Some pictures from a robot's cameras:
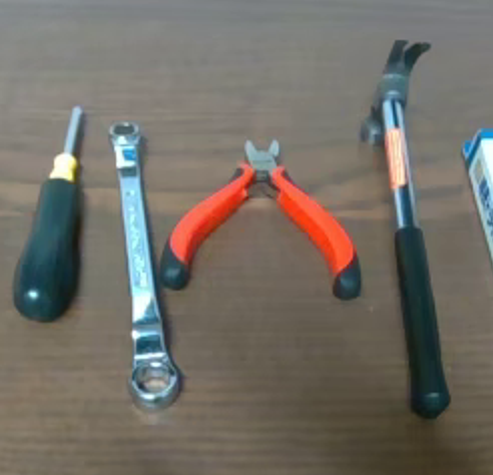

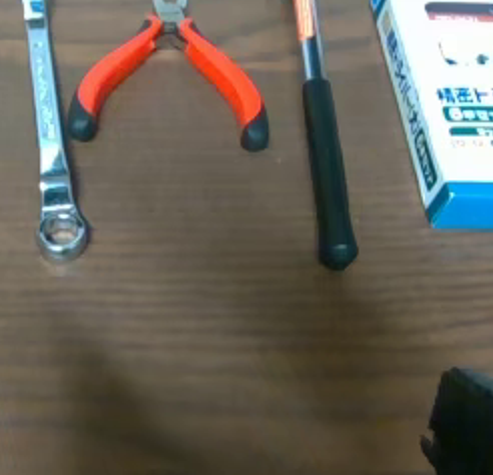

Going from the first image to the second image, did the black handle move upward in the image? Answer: yes
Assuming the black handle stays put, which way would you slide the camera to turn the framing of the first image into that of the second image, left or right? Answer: right
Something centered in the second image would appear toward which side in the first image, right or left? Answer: right
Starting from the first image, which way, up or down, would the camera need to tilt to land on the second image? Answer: down
